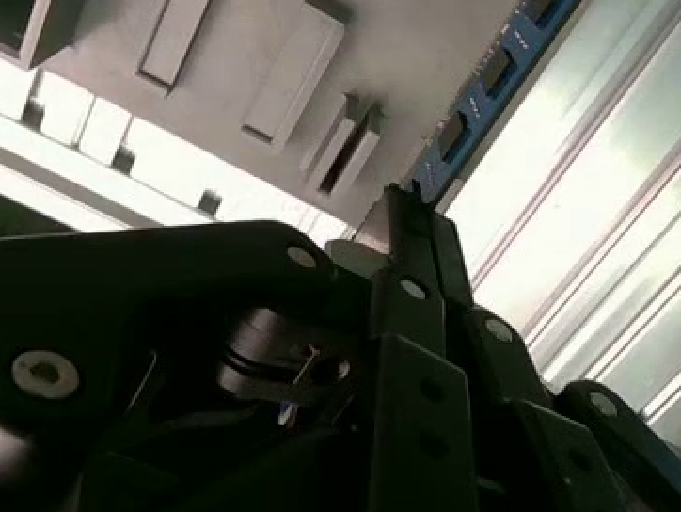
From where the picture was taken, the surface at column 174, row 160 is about twelve inches away.
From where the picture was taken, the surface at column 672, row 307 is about thirteen inches away.
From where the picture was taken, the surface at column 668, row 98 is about eleven inches away.
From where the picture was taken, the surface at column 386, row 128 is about twelve inches away.
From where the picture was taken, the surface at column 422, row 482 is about three inches away.
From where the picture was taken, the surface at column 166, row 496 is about three inches away.
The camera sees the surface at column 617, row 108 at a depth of eleven inches.
